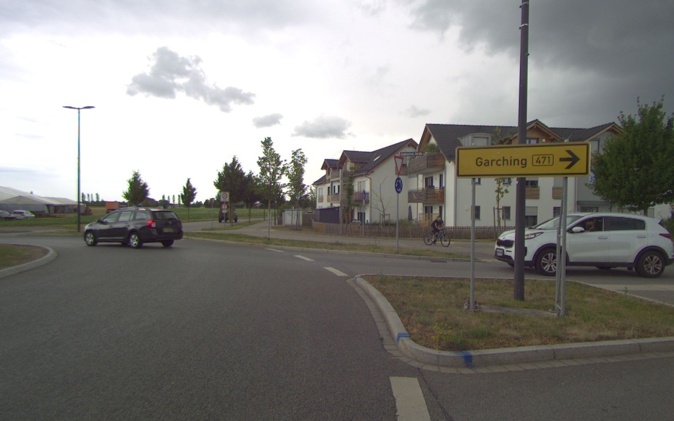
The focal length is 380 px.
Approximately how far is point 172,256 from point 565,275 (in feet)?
35.1

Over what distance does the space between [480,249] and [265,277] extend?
1151cm

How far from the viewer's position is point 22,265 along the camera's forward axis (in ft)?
28.0

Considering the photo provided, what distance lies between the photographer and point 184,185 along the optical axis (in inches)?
2215

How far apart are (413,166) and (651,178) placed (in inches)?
846

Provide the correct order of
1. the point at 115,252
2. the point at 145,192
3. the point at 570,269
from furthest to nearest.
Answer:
the point at 145,192 → the point at 115,252 → the point at 570,269

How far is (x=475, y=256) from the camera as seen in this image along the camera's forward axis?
521 inches

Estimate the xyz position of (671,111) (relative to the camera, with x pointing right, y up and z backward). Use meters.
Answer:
(15.43, 4.38, -17.56)

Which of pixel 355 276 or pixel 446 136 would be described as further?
pixel 446 136

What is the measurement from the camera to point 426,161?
34.0 m

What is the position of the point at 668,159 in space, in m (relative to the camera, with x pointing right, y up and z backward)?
(14.60, 2.16, -16.77)

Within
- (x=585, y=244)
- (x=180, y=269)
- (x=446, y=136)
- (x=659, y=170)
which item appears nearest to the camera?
(x=180, y=269)

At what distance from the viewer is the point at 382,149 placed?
156 ft

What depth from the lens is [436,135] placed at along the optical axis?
114 feet

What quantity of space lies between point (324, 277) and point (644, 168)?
16696 millimetres

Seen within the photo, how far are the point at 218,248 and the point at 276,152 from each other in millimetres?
7639

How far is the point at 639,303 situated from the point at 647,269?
4.95 m

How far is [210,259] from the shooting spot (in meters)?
10.8

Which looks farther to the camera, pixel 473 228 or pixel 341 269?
pixel 473 228

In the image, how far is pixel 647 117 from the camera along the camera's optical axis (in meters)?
18.1

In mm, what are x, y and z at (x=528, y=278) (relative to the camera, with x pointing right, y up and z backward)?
(4177, -1414, -8261)

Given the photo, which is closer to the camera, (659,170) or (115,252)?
(115,252)

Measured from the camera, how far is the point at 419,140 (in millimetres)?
38912
